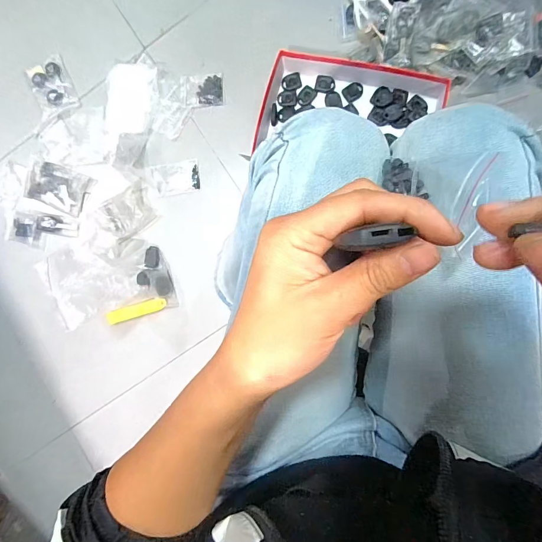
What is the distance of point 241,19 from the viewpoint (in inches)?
29.04

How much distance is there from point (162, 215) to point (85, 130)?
0.248 metres

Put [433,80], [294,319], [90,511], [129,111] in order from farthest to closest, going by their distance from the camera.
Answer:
1. [129,111]
2. [433,80]
3. [90,511]
4. [294,319]

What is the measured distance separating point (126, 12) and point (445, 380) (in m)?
0.924

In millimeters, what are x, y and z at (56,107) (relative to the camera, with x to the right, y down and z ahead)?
(-471, -360, 743)

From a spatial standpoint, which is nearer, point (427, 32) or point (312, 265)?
point (312, 265)

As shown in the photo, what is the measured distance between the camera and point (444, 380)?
26.4 cm

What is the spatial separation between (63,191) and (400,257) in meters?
0.796

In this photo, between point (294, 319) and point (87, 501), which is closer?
point (294, 319)

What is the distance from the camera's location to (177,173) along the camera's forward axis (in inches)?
27.78

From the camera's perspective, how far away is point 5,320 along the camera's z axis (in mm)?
748

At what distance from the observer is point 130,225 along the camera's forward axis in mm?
710

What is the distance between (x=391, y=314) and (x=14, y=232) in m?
0.805

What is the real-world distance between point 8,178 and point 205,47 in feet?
1.713

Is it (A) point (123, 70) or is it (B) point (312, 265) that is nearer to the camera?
(B) point (312, 265)

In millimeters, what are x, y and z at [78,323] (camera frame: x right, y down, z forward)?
(-327, 89, 575)

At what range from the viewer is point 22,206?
28.83 inches

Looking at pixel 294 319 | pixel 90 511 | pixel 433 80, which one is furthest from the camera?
pixel 433 80

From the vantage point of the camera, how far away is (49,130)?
73.9cm

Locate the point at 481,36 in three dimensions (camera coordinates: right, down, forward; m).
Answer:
(0.370, -0.413, 0.595)

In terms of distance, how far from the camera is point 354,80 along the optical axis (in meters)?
0.661

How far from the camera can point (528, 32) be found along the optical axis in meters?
0.572

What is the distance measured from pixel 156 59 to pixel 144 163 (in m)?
0.229
